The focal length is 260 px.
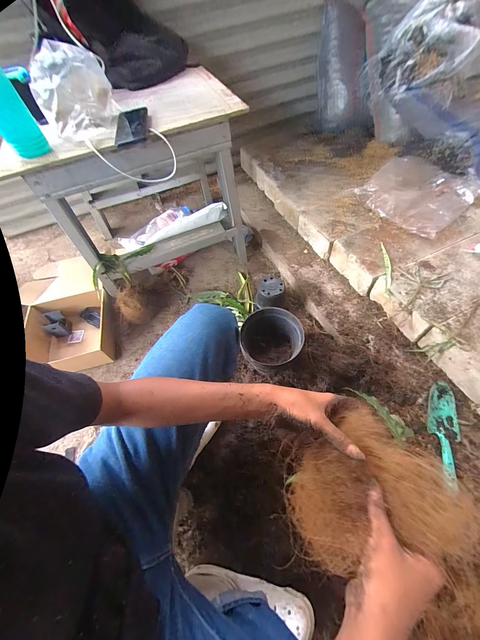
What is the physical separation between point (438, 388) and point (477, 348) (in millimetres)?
136

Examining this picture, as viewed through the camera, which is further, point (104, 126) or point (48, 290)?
point (48, 290)

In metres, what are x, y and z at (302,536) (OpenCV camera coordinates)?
(0.079, 0.275, 0.328)

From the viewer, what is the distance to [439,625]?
453 mm

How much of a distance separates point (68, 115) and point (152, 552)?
82.4 centimetres

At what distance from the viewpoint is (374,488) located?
1.072ft

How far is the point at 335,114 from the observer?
135.8 cm

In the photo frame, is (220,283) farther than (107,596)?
Yes

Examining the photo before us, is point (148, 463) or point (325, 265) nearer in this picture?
point (148, 463)

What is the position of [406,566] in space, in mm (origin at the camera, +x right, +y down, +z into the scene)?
(169, 250, 263)

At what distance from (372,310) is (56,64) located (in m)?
0.969

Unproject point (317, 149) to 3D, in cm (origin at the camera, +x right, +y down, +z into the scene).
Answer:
(38.0, -83.9, 127.8)

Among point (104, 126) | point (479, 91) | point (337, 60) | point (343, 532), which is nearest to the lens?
point (343, 532)

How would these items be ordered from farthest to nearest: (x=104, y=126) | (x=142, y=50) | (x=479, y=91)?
1. (x=479, y=91)
2. (x=142, y=50)
3. (x=104, y=126)

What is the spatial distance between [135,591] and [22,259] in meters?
1.330

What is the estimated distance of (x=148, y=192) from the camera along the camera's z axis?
1114 millimetres

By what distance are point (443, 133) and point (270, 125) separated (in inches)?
30.31

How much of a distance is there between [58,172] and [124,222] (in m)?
0.800

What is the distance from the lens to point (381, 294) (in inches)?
32.38

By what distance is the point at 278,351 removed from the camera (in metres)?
0.802

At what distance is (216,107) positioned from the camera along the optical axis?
0.638 metres

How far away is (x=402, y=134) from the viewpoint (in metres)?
1.101

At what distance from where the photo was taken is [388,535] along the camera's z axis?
28.5 cm
